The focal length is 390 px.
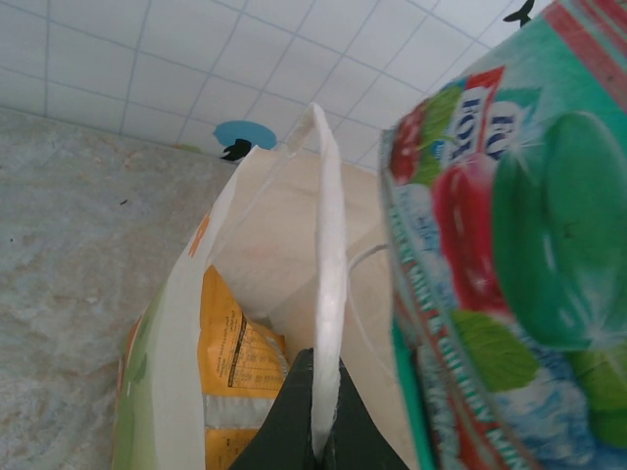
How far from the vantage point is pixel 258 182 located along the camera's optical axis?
19.3 cm

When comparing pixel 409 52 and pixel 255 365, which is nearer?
pixel 255 365

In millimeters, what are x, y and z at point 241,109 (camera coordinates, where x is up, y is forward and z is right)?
(164, 492, -91)

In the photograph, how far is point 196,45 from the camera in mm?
407

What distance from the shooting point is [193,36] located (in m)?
0.398

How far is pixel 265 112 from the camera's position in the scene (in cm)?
50.4

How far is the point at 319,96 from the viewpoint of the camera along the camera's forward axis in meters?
0.498

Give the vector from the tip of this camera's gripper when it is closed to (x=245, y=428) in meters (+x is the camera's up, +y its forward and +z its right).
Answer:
(-0.071, 0.111, -0.038)

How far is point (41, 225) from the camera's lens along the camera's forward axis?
363 mm

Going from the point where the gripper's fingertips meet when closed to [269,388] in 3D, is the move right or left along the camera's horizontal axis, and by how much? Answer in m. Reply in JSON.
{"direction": "left", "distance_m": 0.027}

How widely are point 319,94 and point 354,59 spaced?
6.2cm

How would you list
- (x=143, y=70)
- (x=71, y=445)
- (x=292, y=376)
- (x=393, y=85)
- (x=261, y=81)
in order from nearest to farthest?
(x=292, y=376) < (x=71, y=445) < (x=143, y=70) < (x=261, y=81) < (x=393, y=85)

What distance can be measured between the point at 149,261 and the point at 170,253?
2.6cm

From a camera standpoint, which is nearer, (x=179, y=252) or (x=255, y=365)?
(x=255, y=365)

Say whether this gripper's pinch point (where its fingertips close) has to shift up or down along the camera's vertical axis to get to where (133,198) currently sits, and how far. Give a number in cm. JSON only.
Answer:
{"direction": "up", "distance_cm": 7.6}

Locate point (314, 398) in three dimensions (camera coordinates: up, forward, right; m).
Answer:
(-0.030, 0.071, 0.000)

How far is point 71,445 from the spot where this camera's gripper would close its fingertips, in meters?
0.303

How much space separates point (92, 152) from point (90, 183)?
4.4 centimetres

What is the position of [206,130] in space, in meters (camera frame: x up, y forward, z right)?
(0.142, 0.512, -0.142)

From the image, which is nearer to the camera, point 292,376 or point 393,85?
point 292,376

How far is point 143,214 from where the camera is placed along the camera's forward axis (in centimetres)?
42.5

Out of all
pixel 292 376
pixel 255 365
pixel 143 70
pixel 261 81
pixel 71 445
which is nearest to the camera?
pixel 292 376

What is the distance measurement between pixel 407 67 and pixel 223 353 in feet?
1.385

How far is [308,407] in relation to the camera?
0.066 m

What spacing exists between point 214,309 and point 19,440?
8.09 inches

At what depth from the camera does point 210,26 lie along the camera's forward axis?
0.392 meters

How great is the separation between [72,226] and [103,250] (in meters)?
0.037
